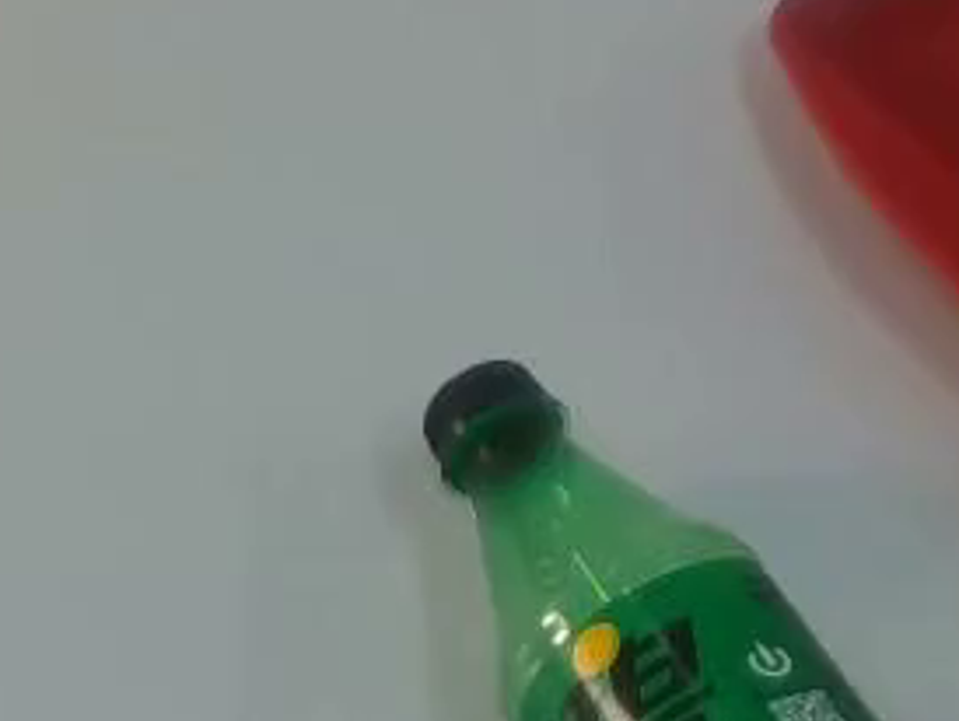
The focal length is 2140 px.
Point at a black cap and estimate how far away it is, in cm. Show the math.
Pixel: (495, 414)
Opposite edges: (433, 445), (548, 393)
Span in the image = √((548 - 433)² + (445 - 393)²) = 126 px
Real span ≈ 2.8 cm
Depth = focal length · real span / span in the image = 2140 · 2.8 / 126 = 47.6 cm
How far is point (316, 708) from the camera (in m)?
0.481
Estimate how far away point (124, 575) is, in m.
0.509
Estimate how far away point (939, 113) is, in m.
0.587
